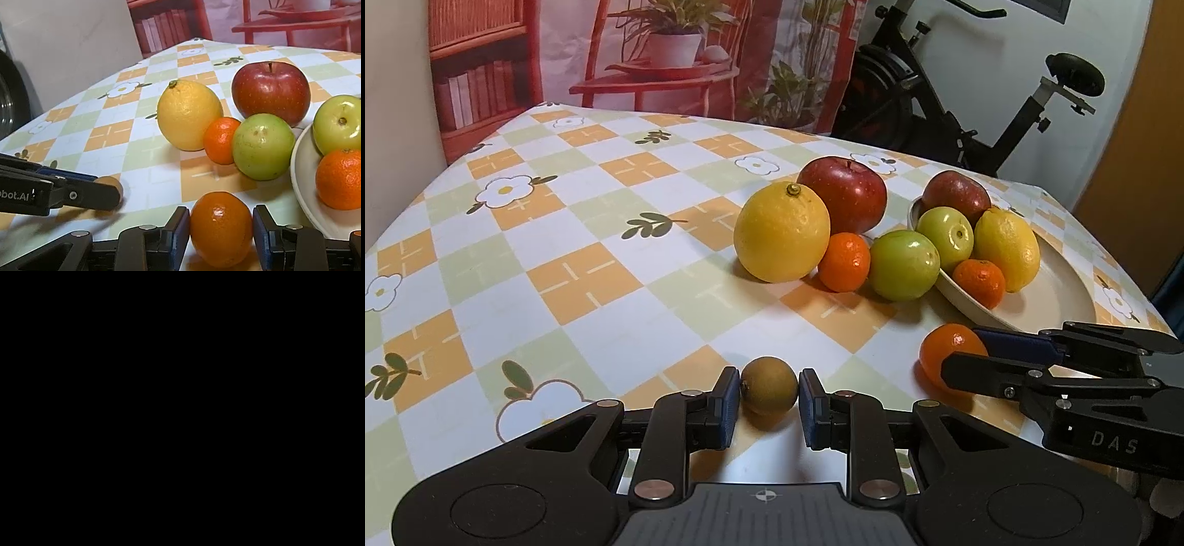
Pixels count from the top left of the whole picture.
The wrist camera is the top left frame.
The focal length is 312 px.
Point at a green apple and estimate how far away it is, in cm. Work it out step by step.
Location: (263, 147)
Edges: (248, 177), (276, 116)
Span in the image = sqrt((276 - 248)^2 + (177 - 116)^2) = 67 px
Physical span: about 4.5 cm
Depth = focal length * physical span / span in the image = 312 * 4.5 / 67 = 21.0 cm
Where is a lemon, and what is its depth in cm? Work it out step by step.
Location: (188, 116)
Edges: (170, 143), (204, 85)
Span in the image = sqrt((204 - 170)^2 + (143 - 85)^2) = 67 px
Physical span: about 5.5 cm
Depth = focal length * physical span / span in the image = 312 * 5.5 / 67 = 25.6 cm
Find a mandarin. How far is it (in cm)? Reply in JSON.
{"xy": [220, 229], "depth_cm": 13.4}
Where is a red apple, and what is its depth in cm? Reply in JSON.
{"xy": [270, 92], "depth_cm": 24.3}
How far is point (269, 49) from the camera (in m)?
0.51
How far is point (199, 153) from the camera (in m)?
0.27
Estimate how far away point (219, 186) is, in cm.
22.8
